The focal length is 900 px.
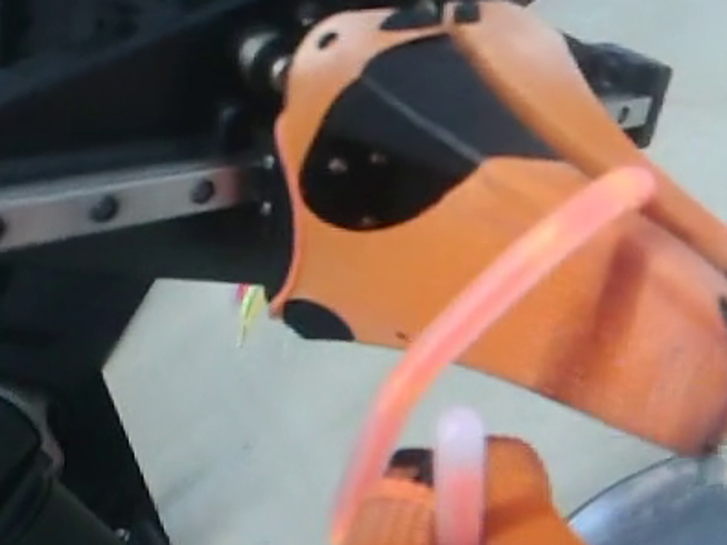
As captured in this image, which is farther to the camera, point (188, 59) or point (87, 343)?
point (87, 343)

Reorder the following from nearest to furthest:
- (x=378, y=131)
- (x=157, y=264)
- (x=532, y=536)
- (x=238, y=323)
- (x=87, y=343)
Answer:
(x=532, y=536)
(x=378, y=131)
(x=157, y=264)
(x=238, y=323)
(x=87, y=343)

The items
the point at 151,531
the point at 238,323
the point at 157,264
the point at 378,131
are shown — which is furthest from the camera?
the point at 238,323

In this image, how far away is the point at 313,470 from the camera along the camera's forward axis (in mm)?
586

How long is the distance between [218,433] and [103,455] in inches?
4.68

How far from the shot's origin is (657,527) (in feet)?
1.323

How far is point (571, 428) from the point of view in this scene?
19.48 inches

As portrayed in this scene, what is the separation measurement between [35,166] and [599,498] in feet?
1.096

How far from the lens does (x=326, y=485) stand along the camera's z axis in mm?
568

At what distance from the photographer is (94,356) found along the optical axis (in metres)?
0.888

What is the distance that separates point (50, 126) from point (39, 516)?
372 millimetres

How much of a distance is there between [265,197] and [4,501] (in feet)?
1.193

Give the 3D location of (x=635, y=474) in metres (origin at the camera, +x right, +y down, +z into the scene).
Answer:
(0.130, 0.096, 0.425)

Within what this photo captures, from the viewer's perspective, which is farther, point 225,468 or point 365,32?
point 225,468

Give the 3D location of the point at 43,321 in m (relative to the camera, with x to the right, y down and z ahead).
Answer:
(-0.301, 0.046, 0.895)

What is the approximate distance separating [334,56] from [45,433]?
16.68 inches

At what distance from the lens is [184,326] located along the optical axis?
0.861 m

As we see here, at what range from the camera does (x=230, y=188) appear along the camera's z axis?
17.5 cm

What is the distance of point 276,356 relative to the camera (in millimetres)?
728

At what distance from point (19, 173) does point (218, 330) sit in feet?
2.167

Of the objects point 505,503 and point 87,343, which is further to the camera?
point 87,343

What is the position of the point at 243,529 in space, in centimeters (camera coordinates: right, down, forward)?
(-7.4, 16.0, 57.8)

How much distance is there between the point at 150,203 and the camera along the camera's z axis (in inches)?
6.70
